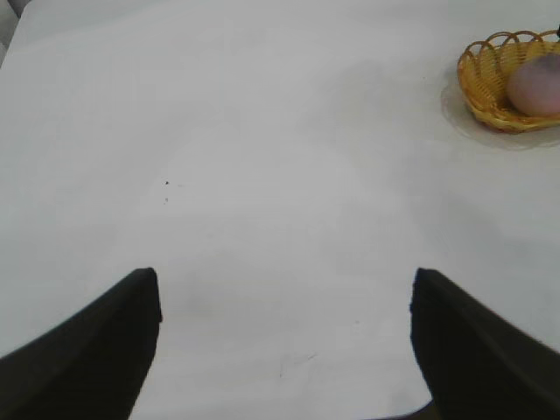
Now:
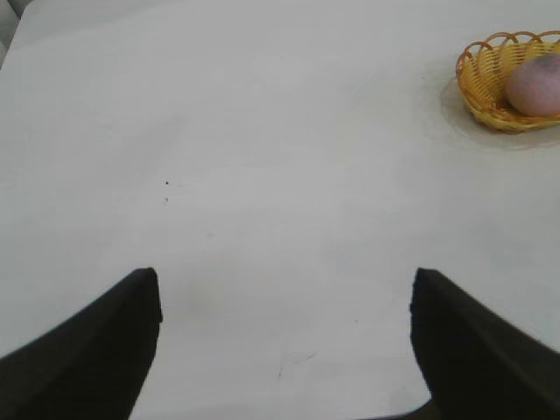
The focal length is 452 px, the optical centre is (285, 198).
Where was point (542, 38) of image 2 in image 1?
[543, 37]
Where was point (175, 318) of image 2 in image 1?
[174, 317]
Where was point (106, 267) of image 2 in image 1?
[105, 267]
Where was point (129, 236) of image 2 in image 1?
[129, 237]
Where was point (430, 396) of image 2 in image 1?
[430, 397]
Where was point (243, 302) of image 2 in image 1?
[243, 303]
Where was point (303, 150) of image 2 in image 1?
[303, 150]
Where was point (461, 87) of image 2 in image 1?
[462, 86]
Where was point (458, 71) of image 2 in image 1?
[459, 70]
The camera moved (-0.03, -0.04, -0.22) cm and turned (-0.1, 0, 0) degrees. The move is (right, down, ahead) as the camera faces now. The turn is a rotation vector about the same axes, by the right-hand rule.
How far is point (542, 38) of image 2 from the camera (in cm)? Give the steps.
Same point in image 1: (543, 37)
Lens distortion: small
With the camera's turn undone = (543, 37) rotated by (0.1, 0, 0) degrees = (543, 36)
Shift in y = 36 - 38 = -2 px, too small to triangulate
Depth: about 52.5 cm
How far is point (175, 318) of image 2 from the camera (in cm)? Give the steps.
Same point in image 1: (174, 317)
Lens distortion: small
With the camera's turn undone = (174, 317) rotated by (0.1, 0, 0) degrees = (174, 316)
Shift in y = 316 - 318 = -2 px, too small to triangulate
Depth: about 34.1 cm
